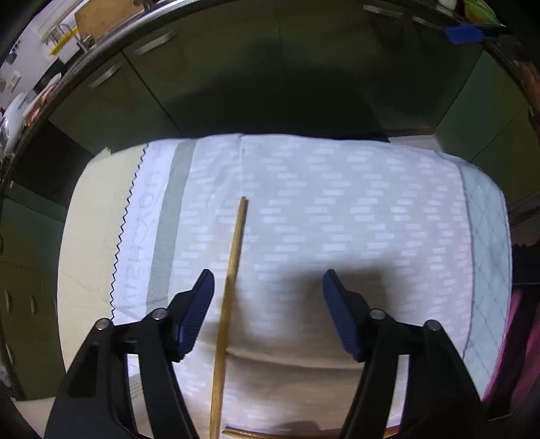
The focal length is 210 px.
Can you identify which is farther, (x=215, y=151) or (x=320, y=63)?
(x=320, y=63)

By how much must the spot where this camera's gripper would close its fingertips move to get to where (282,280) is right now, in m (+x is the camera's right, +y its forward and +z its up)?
(0.010, 0.008, -0.005)

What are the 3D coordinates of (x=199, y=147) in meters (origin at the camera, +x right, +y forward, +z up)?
(-0.064, 0.177, 0.069)

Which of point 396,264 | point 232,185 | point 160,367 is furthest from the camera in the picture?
point 232,185

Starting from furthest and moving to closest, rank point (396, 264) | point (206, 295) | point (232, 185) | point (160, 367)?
point (232, 185) > point (396, 264) > point (206, 295) > point (160, 367)

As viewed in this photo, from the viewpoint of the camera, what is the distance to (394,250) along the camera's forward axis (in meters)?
0.13

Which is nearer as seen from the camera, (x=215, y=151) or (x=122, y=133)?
(x=215, y=151)

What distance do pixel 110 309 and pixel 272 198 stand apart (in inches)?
7.52

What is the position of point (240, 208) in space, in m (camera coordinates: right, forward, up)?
(-0.021, 0.156, 0.011)

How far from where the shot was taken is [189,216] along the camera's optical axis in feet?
0.53

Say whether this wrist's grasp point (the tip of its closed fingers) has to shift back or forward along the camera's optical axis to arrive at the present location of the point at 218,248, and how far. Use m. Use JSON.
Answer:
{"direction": "forward", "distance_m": 0.019}

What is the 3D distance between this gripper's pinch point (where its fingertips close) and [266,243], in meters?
0.03

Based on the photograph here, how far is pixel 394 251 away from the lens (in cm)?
13.1

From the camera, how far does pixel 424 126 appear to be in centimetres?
81.4

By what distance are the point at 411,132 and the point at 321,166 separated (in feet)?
3.68

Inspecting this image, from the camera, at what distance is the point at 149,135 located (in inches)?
24.93

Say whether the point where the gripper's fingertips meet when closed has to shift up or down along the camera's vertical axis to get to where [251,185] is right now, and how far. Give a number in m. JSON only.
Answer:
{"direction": "up", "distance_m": 0.063}

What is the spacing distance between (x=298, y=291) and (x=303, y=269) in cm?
1.6

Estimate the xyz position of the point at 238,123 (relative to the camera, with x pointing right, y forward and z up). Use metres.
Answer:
(-0.108, 0.700, 0.365)

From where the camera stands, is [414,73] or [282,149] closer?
[282,149]

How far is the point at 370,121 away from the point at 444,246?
0.87 metres

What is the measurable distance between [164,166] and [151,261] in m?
0.09

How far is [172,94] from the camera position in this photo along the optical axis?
19.43 inches

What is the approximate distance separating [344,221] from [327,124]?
78.9 cm

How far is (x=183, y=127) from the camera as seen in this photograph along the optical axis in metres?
0.65

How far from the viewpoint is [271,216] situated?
5.93 inches

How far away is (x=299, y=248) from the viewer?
14.2 centimetres
